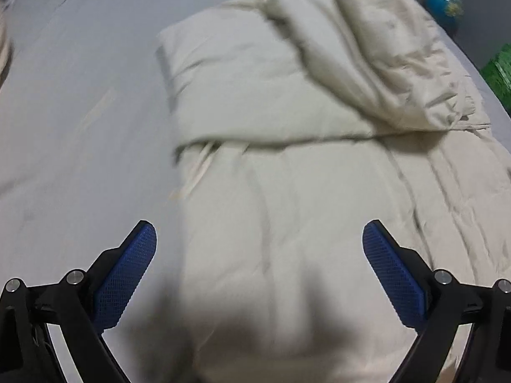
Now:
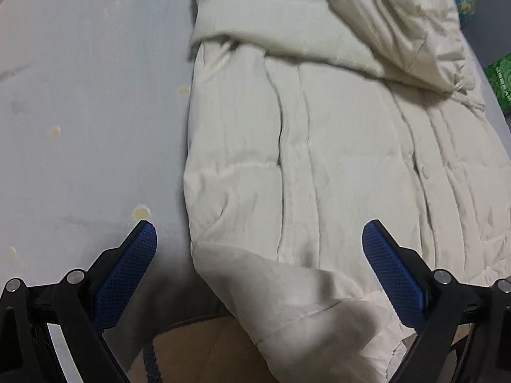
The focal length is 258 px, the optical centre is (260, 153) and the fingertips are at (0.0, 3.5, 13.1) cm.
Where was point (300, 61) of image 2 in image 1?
[283, 146]
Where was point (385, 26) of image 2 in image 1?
[367, 83]
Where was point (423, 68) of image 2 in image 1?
[413, 121]
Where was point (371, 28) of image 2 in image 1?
[352, 91]
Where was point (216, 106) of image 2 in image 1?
[201, 223]
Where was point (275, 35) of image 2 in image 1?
[252, 128]
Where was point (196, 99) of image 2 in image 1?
[182, 217]
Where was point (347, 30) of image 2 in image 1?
[328, 98]
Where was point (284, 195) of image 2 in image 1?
[274, 299]
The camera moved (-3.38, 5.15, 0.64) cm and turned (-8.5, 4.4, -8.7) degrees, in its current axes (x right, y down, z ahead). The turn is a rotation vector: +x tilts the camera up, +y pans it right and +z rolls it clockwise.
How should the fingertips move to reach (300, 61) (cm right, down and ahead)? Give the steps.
Match in image 1: (283, 146)
Lens distortion: too large to triangulate
Depth: about 25.5 cm
Right of the camera: about 4.2 cm
Down from the camera: about -9.6 cm
From the fingertips = (right, down, depth) - fingertips = (4.2, -9.6, 25.5) - (0.0, 3.5, 13.1) = (4.2, -13.1, 12.4) cm
Between the fingers? no
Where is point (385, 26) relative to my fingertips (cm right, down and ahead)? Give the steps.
Match in image 1: (367, 83)
Lens distortion: too large to triangulate
Depth: about 22.9 cm
Right of the camera: about 13.5 cm
Down from the camera: about -13.7 cm
From the fingertips = (right, down, depth) - fingertips = (13.5, -13.7, 22.9) - (0.0, 3.5, 13.1) = (13.5, -17.2, 9.8) cm
Between the fingers? no
